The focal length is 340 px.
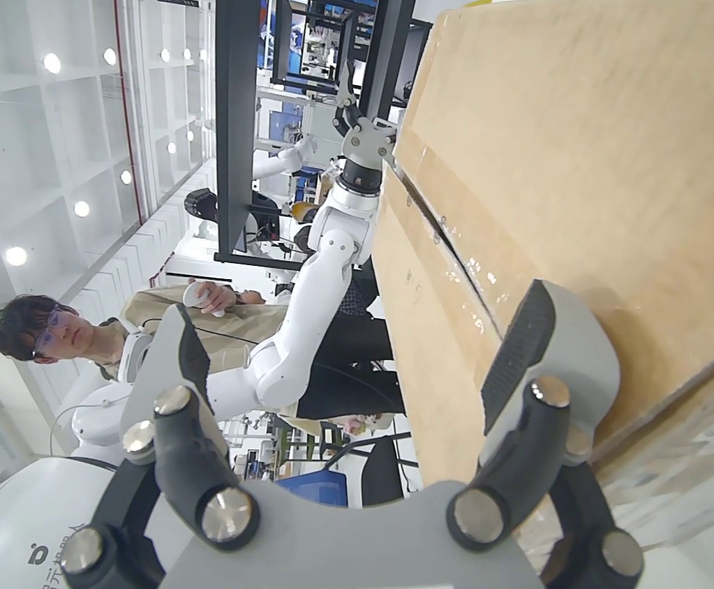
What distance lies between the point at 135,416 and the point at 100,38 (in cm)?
602.0

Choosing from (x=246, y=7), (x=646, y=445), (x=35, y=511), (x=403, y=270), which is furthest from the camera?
(x=246, y=7)

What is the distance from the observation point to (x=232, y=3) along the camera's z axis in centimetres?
58.0

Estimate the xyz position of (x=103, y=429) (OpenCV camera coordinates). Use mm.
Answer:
(-373, 200, 514)

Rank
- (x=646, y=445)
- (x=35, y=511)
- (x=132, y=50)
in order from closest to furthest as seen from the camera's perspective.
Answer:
(x=646, y=445)
(x=35, y=511)
(x=132, y=50)

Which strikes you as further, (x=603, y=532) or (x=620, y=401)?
(x=620, y=401)

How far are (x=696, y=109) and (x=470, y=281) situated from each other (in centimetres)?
10.6

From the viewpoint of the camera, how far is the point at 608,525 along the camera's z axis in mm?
66

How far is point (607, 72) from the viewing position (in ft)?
0.31

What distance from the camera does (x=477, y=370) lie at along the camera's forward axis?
154 mm

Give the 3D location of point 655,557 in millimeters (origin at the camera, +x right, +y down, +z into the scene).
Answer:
(198, 176, 210)

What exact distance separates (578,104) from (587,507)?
0.389ft

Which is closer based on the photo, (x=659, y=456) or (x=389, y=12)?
(x=659, y=456)

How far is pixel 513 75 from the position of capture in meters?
0.14

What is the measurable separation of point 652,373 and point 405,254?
19.3 centimetres

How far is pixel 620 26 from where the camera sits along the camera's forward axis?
0.09 m

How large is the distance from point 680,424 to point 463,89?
0.19 m

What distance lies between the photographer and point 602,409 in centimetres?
7.8

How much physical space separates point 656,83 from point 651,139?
1.6 centimetres

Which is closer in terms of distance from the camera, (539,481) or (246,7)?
(539,481)

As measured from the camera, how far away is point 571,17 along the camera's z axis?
0.348 feet

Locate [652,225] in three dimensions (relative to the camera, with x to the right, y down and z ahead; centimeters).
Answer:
(7.7, -1.7, 8.1)

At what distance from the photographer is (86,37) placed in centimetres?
377.2
